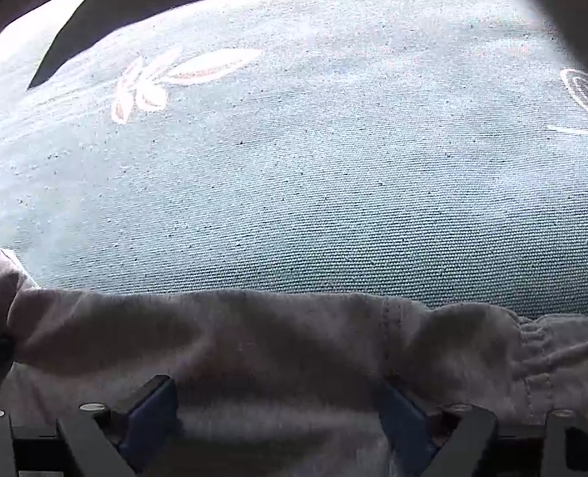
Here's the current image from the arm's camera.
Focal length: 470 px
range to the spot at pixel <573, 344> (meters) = 0.14
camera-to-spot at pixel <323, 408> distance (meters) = 0.15
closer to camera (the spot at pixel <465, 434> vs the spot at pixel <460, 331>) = spot at pixel <465, 434>
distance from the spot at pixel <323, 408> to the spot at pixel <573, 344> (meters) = 0.09
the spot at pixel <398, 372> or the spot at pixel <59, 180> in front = spot at pixel <398, 372>
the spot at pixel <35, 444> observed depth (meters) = 0.08
